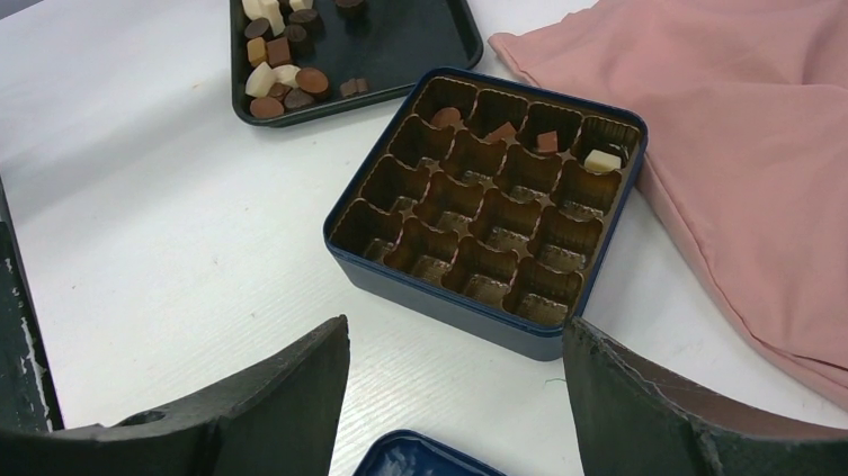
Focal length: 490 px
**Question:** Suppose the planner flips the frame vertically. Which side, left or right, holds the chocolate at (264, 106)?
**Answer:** left

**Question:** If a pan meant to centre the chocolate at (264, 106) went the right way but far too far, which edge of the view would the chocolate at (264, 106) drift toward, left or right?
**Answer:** right

